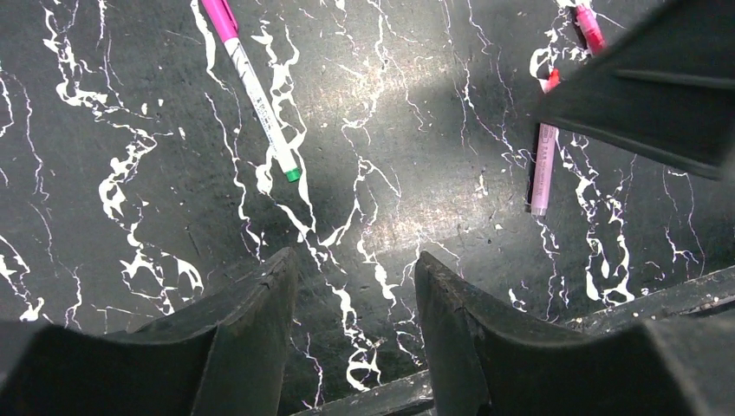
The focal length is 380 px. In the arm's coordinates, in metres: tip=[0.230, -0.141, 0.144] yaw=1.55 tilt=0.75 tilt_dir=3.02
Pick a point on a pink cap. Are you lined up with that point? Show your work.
Pink cap: at (220, 22)
Spot straight below the gripper: (340, 213)
Offset right in the picture ≈ -0.077 m
Offset up in the picture ≈ 0.127 m
Picture right, in the arm's axes = (cos(yaw), sin(yaw)) = (cos(1.55), sin(1.55)) = (0.021, 1.000)
Picture up, in the arm's axes = (-sin(yaw), cos(yaw)) = (-1.000, 0.021)
Move = offset right · picture right + offset up · picture up = -0.077 · (0.021, 1.000) + 0.127 · (-1.000, 0.021) = (-0.129, -0.074) m
Target = tip + move = (0.230, -0.141) + (-0.129, -0.074) = (0.101, -0.215) m
Distance to move = √((-0.129)² + (-0.074)²) = 0.149 m
Lined up (within 0.02 m)? 0.149 ≥ 0.02, so no
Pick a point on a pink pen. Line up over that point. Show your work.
Pink pen: at (542, 182)
Spot straight below the gripper: (340, 213)
Offset right in the picture ≈ 0.149 m
Offset up in the picture ≈ 0.023 m
Picture right, in the arm's axes = (cos(yaw), sin(yaw)) = (cos(1.55), sin(1.55)) = (0.021, 1.000)
Picture up, in the arm's axes = (-sin(yaw), cos(yaw)) = (-1.000, 0.021)
Move = offset right · picture right + offset up · picture up = 0.149 · (0.021, 1.000) + 0.023 · (-1.000, 0.021) = (-0.020, 0.149) m
Target = tip + move = (0.230, -0.141) + (-0.020, 0.149) = (0.210, 0.008) m
Distance to move = √((-0.020)² + 0.149²) = 0.150 m
Lined up before the move (within 0.02 m)? 0.150 ≥ 0.02, so no
